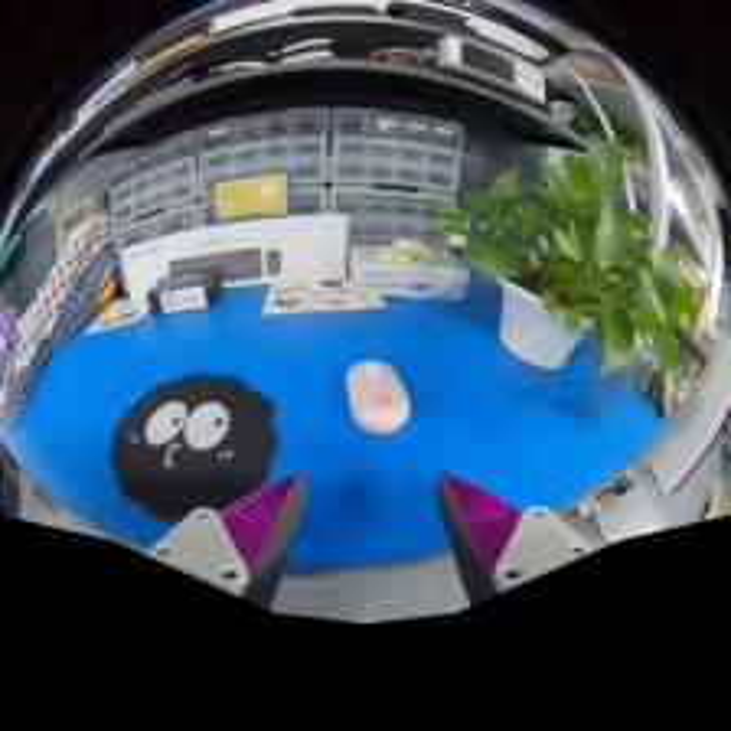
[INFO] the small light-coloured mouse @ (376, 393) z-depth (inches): 10.9
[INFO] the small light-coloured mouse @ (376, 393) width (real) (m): 0.054
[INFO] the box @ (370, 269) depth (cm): 48.8
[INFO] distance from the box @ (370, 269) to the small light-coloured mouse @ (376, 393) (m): 0.289
